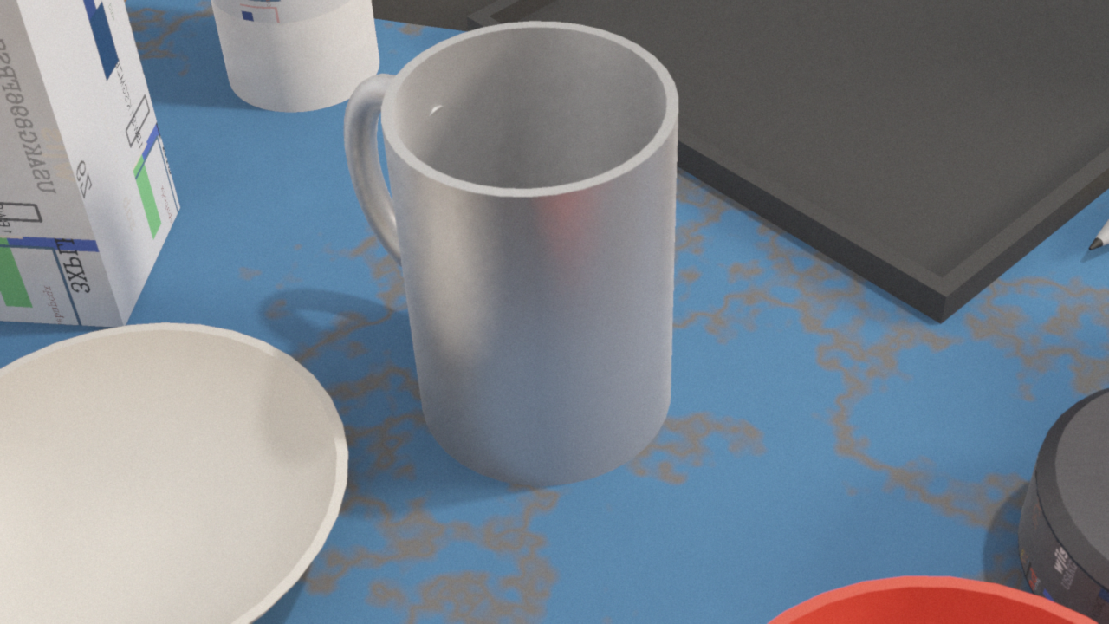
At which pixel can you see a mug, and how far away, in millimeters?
(529,268), 371 millimeters

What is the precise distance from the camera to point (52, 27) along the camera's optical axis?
1.379 feet

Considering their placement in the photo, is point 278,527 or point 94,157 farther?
point 94,157

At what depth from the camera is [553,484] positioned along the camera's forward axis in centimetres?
42.9

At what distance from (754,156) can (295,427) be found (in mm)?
201

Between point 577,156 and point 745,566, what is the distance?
0.13m

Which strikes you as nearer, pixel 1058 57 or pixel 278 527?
pixel 278 527

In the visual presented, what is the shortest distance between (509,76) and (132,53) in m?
0.14

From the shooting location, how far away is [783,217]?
505mm

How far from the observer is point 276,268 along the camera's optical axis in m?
0.50

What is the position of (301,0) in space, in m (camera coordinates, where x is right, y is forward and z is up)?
(-0.092, 0.536, 0.113)

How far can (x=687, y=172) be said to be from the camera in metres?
0.53

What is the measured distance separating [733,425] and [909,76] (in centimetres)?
19.2

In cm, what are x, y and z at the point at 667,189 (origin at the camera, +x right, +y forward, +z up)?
(2.9, 38.3, 3.2)

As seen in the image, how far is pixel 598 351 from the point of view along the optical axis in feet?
1.30

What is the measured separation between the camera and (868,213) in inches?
20.00

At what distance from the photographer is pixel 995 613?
345 millimetres

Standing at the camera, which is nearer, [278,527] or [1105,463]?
[1105,463]
